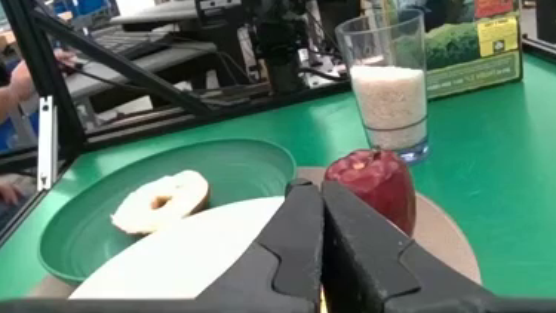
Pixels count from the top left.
dist point (503, 143) to point (358, 282)?
(a) 483 millimeters
(b) 859 millimeters
a
Compute the depth of point (503, 143) in camera coordinates.
(a) 235 millimeters
(b) 110 millimeters
(c) 52 millimeters
(d) 499 millimeters
d
I need to know: is point (319, 101) nearer the camera than point (245, 192) is?
(a) No
(b) Yes
a
the depth at point (358, 282)?
(a) 51 millimeters
(b) 72 millimeters
(c) 142 millimeters
(d) 101 millimeters
b
How far back from the lens is point (451, 126)?
(a) 559 millimeters
(b) 346 millimeters
a
